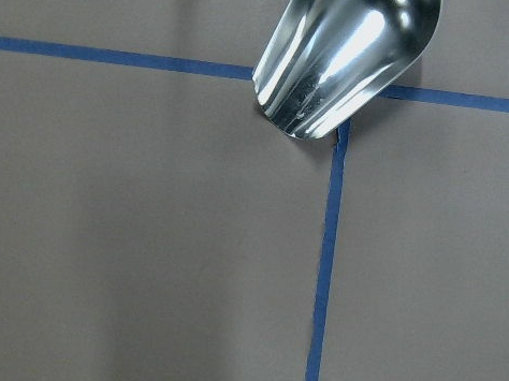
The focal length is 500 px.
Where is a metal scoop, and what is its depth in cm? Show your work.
Pixel: (348, 45)
Edge pixels: (284, 12), (401, 74)
Apparent size = √((401 − 284)² + (74 − 12)²) = 132 px
Actual size ≈ 9.1 cm
Depth = focal length × actual size / apparent size = 500 × 9.1 / 132 = 34.5 cm
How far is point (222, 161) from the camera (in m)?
0.37
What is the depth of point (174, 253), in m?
0.37
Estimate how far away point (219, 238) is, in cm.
37.4
